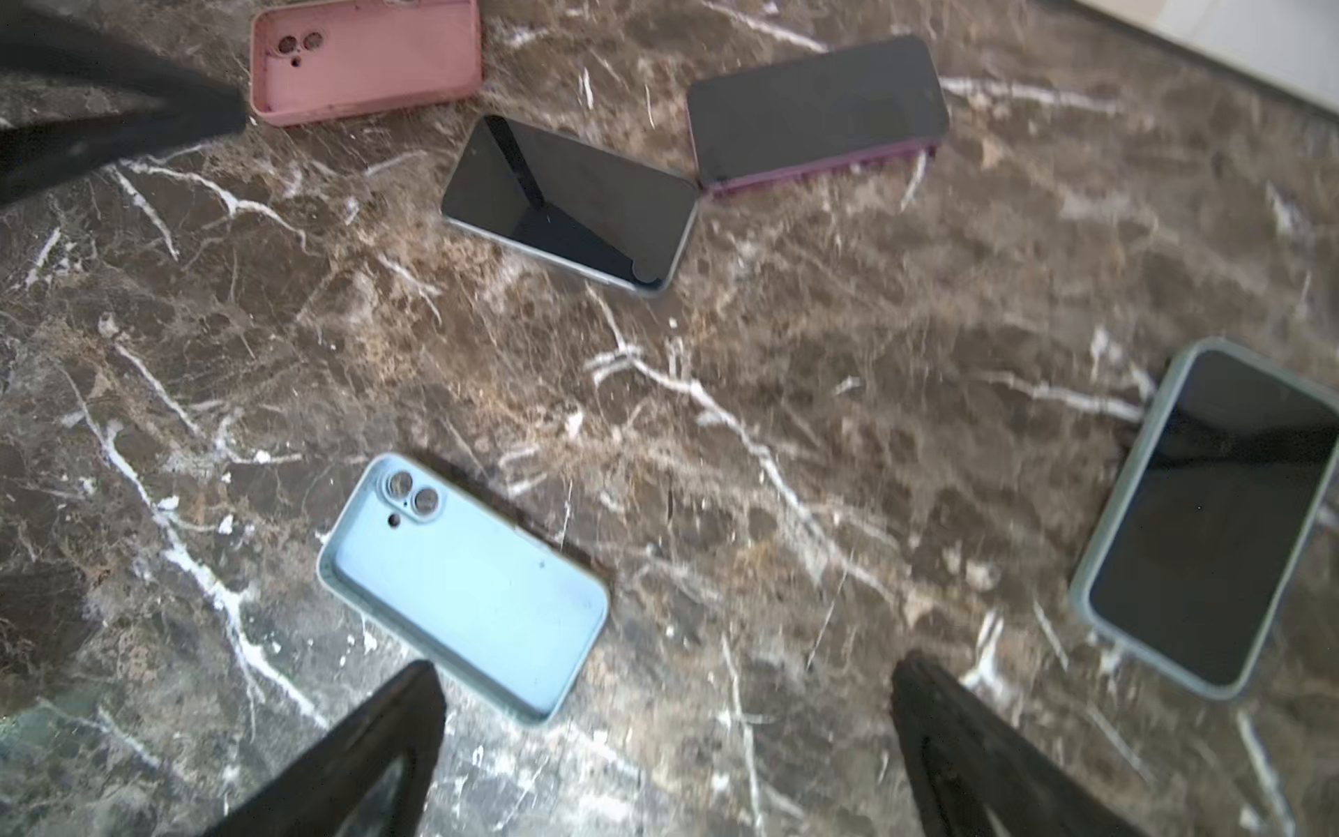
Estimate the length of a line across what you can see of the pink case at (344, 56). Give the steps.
Real span: about 15.3 cm
Opposite edges: (251, 70), (480, 38)
Span in the image = sqrt((480 - 251)^2 + (70 - 38)^2) = 231 px
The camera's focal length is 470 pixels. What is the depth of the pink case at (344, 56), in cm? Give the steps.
Distance from the camera = focal length * real span / span in the image = 470 * 15.3 / 231 = 31.1 cm
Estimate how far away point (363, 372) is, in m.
0.275
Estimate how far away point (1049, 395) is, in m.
0.248
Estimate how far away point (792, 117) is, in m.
0.276
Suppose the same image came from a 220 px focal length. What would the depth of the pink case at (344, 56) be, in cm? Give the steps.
Distance from the camera = focal length * real span / span in the image = 220 * 15.3 / 231 = 14.6 cm
